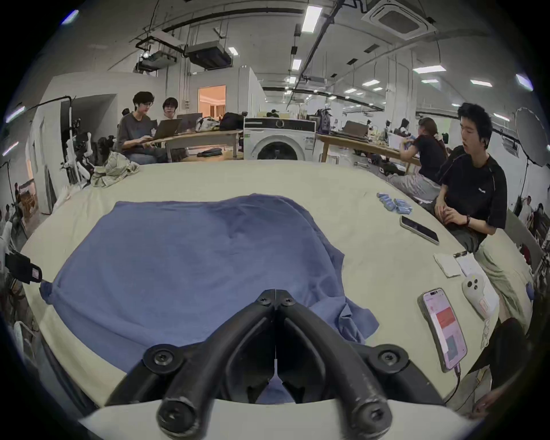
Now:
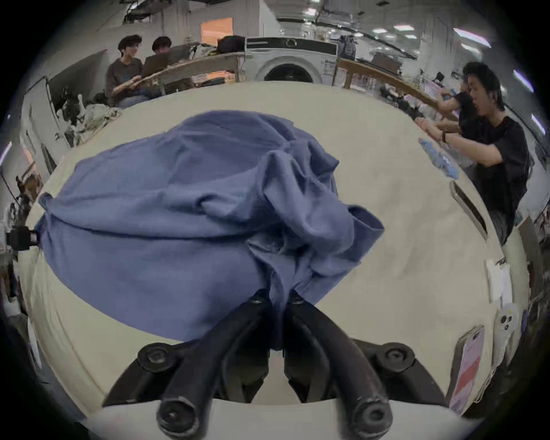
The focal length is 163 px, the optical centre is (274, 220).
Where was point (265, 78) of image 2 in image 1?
[259, 154]
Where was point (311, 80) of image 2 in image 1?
[295, 154]
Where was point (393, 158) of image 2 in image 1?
[354, 213]
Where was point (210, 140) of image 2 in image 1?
[258, 212]
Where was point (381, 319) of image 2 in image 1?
[352, 282]
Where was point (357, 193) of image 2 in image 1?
[331, 235]
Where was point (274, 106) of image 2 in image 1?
[277, 187]
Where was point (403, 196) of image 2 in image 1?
[358, 233]
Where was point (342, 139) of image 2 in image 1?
[321, 208]
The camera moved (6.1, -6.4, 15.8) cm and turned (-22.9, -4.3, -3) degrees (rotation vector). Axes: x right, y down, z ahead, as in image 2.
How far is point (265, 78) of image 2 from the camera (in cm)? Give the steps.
Match in image 1: (259, 154)
Lens distortion: too large to triangulate
Estimated depth ≈ 83.0 cm
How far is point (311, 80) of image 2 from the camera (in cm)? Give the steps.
Match in image 1: (295, 154)
Lens distortion: too large to triangulate
Estimated depth ≈ 81.2 cm
